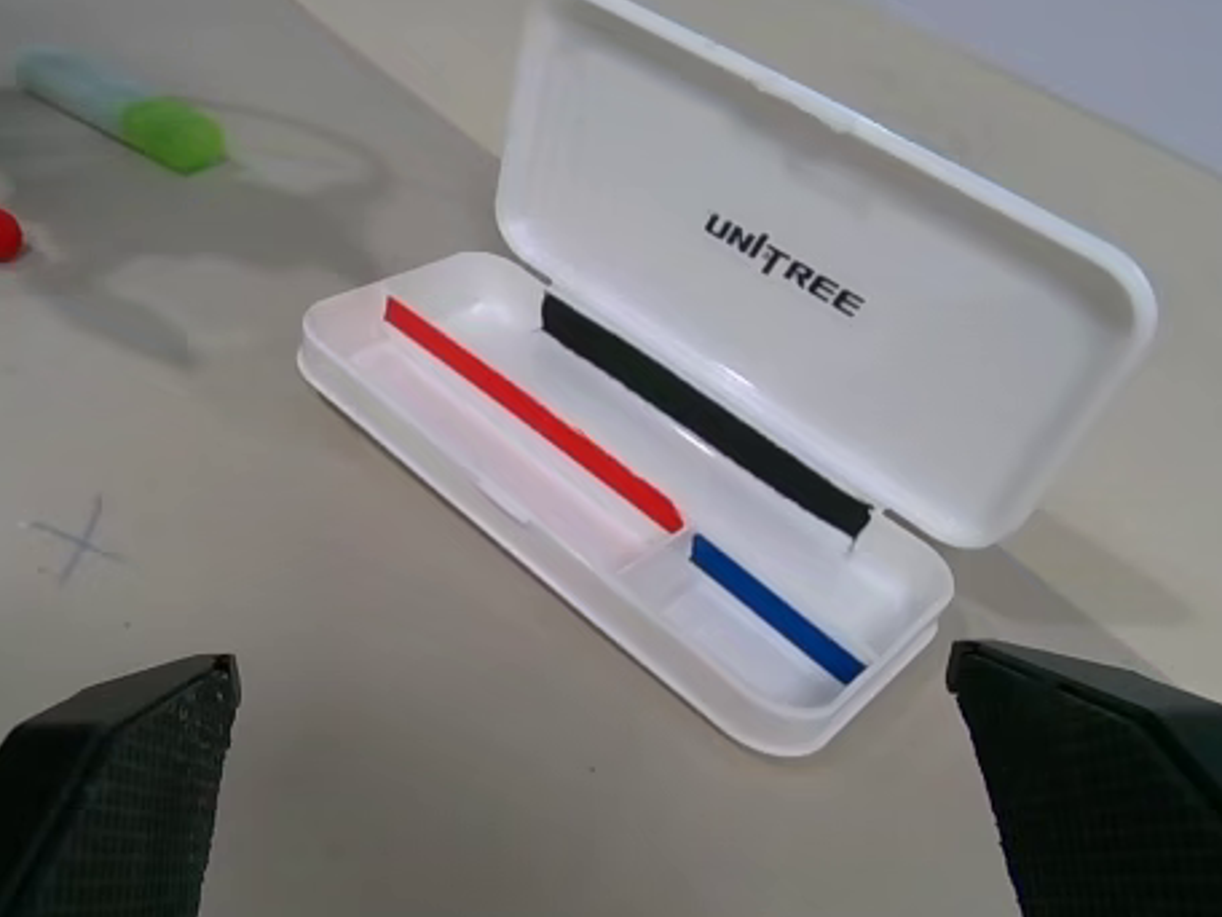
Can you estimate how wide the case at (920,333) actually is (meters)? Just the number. 0.199
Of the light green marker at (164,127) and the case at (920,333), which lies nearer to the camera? case
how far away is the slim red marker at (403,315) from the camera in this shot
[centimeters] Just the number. 34.0
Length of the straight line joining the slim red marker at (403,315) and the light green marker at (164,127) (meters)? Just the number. 0.151
